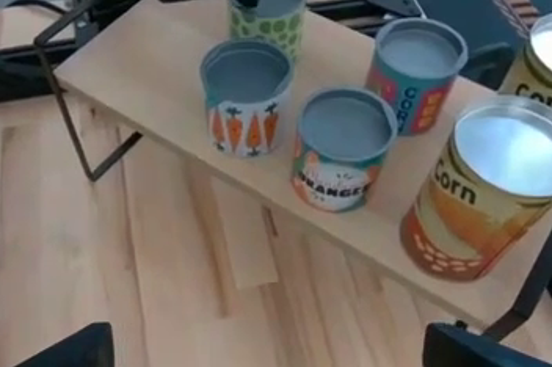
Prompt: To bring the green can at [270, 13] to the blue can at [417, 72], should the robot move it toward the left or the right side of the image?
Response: Right.

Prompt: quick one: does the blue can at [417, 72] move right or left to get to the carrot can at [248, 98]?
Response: Left.

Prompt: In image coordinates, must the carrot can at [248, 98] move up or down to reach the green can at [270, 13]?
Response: Up.

